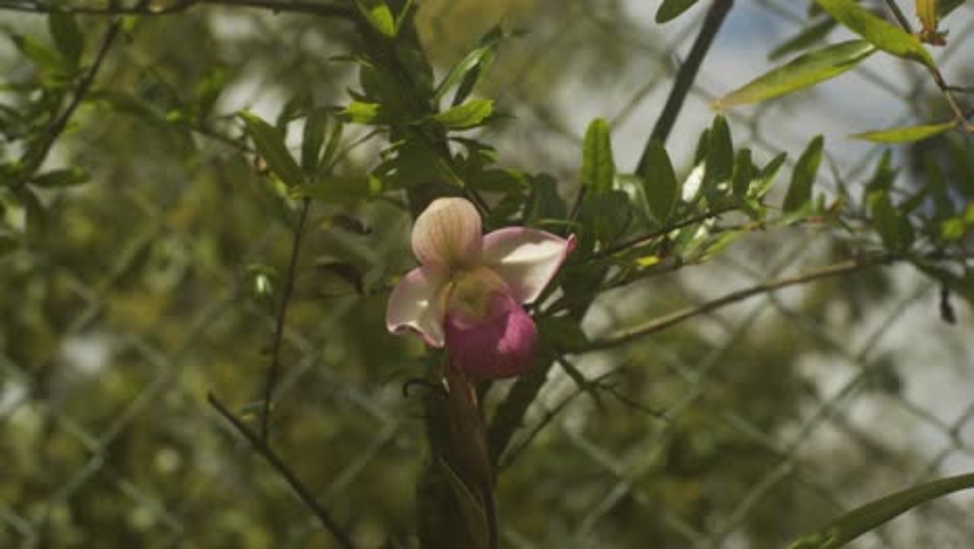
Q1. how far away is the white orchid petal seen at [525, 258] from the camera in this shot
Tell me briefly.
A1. I'd estimate 61.5 cm.

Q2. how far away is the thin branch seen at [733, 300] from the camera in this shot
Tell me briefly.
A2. I'd estimate 83.3 cm.

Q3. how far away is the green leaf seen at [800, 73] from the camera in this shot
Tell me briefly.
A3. I'd estimate 61.2 cm.

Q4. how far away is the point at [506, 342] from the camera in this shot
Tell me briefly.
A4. I'd estimate 59.3 cm.

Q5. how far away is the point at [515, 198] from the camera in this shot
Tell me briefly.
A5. I'd estimate 68.7 cm.

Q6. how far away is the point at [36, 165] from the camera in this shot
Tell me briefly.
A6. I'd estimate 81.6 cm.

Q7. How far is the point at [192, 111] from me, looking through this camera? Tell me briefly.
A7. About 81.5 cm.

